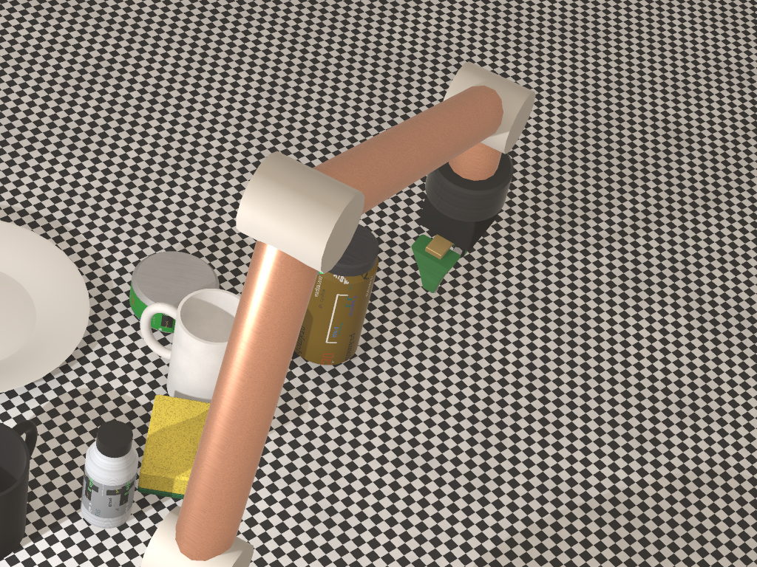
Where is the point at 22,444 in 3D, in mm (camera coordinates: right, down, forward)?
(-297, 135, 1507)

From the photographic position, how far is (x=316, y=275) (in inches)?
47.44

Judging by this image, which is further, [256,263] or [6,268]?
[6,268]

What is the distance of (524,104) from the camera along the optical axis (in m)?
1.538

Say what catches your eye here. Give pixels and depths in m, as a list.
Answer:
- mug [190,351]: 1.626 m

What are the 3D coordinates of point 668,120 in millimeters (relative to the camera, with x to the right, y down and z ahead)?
(340, -191, 2118)

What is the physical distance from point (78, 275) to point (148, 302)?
3.10 inches

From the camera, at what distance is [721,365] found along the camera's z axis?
1849 mm

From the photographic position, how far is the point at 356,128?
79.06 inches

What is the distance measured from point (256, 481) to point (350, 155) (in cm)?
47.8

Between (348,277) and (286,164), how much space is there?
499 millimetres

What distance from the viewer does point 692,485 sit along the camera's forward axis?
68.04 inches

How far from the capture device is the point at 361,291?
168.2cm

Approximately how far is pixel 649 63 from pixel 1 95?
30.64 inches

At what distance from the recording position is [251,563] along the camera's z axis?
1574 mm

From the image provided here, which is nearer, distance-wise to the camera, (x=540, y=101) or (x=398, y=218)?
(x=398, y=218)

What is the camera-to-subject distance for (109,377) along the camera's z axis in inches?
66.64

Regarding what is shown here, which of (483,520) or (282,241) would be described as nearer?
(282,241)
